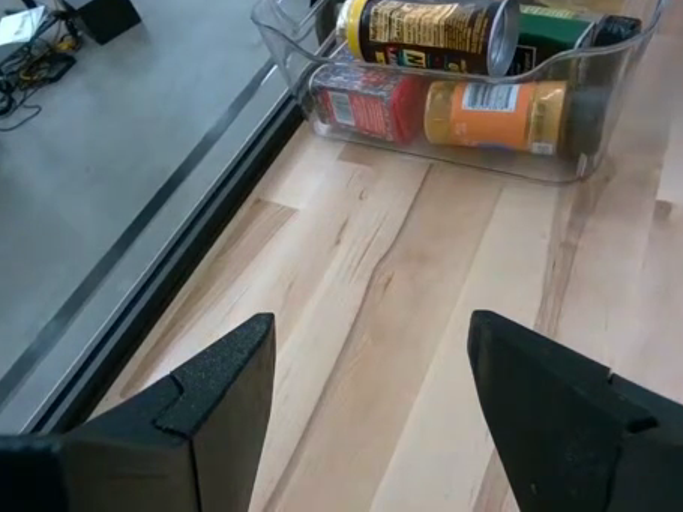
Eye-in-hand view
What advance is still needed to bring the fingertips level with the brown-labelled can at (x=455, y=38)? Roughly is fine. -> 23 cm.
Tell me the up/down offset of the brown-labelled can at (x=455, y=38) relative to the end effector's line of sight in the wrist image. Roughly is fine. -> Up by 7 cm.
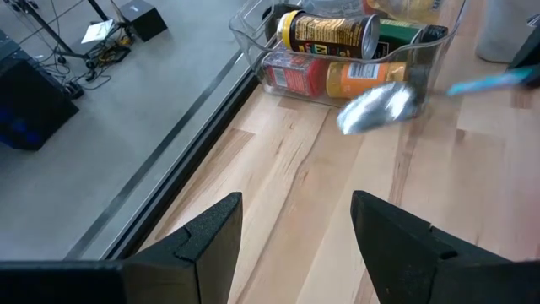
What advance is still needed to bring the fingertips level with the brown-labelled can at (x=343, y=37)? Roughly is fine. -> 23 cm.
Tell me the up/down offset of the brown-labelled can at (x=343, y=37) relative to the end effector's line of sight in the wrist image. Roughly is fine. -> Up by 7 cm.
